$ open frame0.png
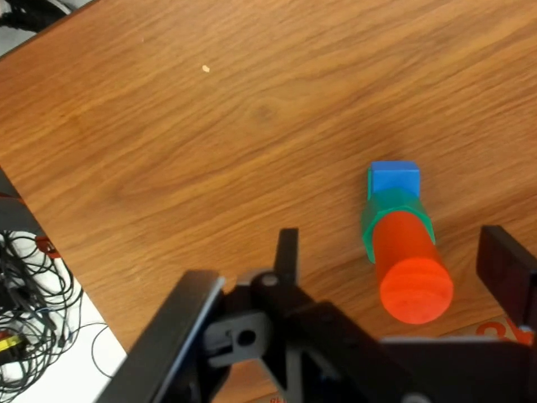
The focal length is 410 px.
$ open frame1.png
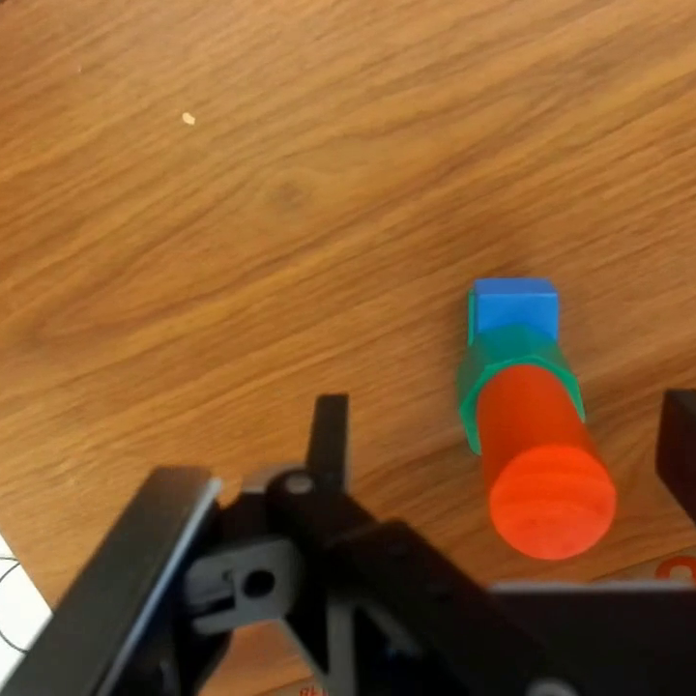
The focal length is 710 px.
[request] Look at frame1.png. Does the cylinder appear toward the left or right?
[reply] right
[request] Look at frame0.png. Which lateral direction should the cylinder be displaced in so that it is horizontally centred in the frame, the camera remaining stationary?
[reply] left
